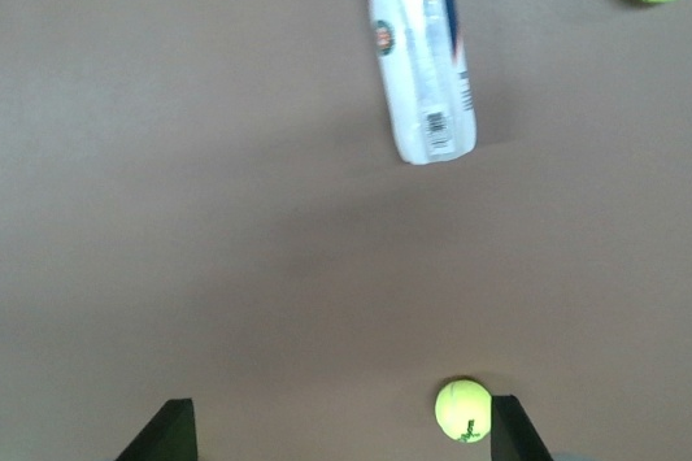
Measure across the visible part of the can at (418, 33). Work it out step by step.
True size: about 7.2 cm
Opposite edges: (376, 40), (458, 27)
Apparent size = sqrt((458 - 376)^2 + (40 - 27)^2) = 83 px
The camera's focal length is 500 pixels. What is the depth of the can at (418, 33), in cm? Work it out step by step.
Depth = focal length * true size / apparent size = 500 * 7.2 / 83 = 43.4 cm
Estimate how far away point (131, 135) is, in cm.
55.7
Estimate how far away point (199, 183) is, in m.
0.566
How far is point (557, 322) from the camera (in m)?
0.560
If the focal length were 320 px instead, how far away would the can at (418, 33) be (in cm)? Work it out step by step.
Depth = focal length * true size / apparent size = 320 * 7.2 / 83 = 27.8 cm
